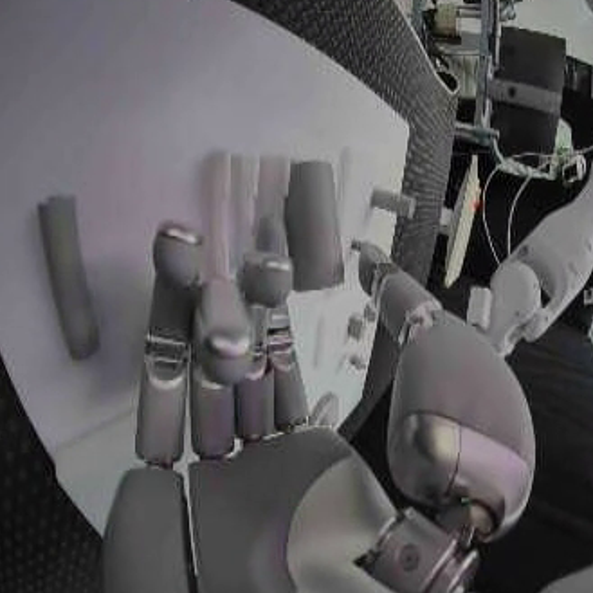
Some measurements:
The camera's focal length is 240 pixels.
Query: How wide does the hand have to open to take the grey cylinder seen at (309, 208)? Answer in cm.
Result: 2.8
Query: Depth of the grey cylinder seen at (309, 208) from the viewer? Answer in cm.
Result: 12.7
